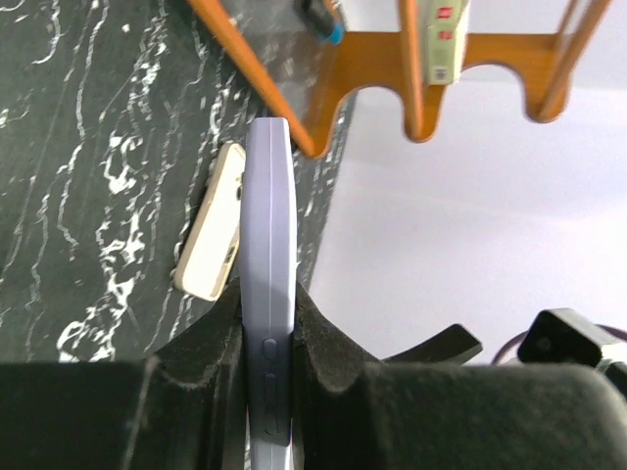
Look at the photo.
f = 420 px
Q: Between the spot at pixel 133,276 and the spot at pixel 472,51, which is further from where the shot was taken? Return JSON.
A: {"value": "spot at pixel 472,51"}
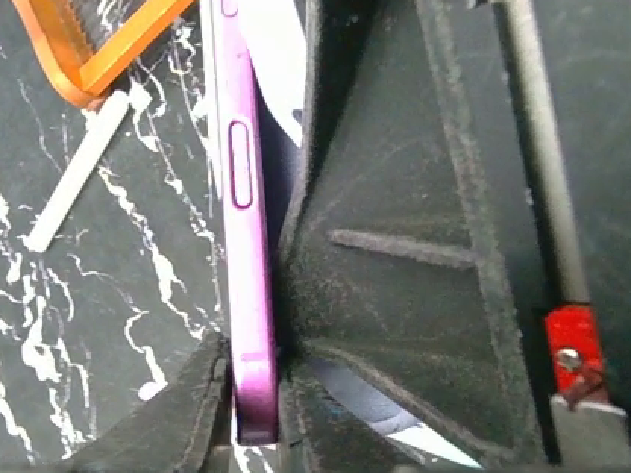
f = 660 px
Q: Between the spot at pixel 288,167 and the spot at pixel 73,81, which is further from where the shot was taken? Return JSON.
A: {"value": "spot at pixel 73,81"}
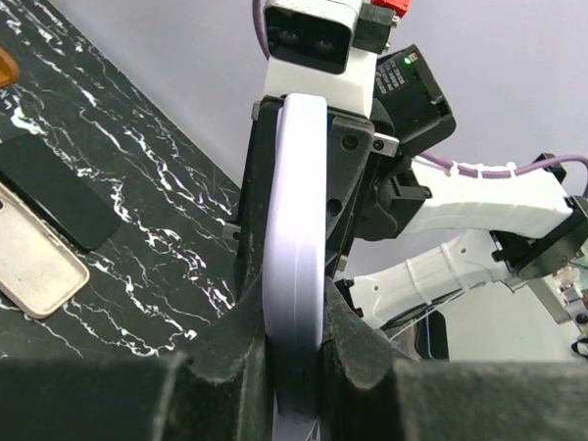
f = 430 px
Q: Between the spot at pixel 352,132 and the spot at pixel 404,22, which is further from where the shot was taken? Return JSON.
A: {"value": "spot at pixel 404,22"}
